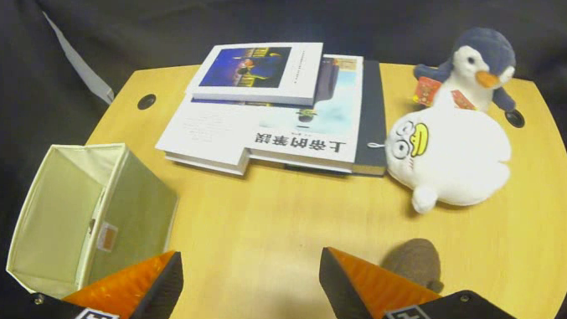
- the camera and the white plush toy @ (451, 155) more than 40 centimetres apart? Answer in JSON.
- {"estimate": false}
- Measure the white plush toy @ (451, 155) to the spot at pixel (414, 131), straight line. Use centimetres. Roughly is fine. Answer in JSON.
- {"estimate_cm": 7}
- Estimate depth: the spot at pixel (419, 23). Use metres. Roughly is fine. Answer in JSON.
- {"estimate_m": 0.47}
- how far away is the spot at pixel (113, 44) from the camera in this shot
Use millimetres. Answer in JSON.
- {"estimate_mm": 635}
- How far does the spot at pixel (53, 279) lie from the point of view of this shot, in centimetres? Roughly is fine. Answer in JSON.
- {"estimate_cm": 29}
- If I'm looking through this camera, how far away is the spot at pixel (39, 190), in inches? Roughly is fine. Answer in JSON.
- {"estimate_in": 12}
